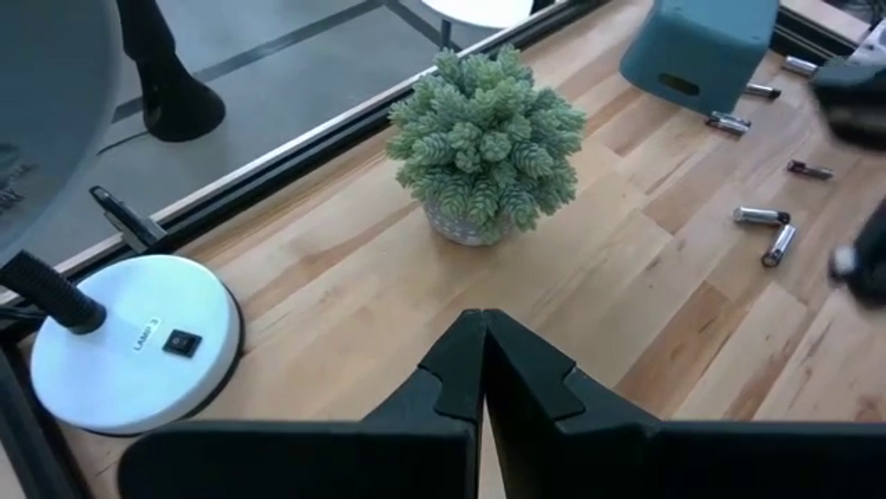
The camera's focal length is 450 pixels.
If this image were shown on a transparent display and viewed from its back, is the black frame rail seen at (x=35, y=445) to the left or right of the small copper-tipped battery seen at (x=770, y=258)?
Right.
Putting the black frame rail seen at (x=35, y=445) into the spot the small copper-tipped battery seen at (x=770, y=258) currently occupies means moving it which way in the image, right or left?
Right.
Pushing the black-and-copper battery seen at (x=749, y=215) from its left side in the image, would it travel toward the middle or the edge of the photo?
The edge.
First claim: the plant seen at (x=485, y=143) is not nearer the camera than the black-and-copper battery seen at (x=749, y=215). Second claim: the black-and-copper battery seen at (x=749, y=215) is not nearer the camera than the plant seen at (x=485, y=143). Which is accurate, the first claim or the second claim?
The second claim.
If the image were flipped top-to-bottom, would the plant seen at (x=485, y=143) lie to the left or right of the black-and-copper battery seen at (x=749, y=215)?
Left.
